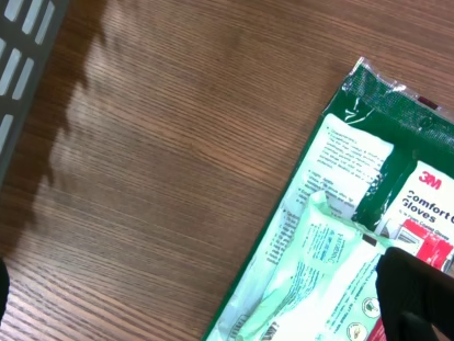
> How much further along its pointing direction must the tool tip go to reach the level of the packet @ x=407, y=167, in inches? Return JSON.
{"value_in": 5.9}
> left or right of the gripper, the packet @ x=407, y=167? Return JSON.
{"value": "right"}
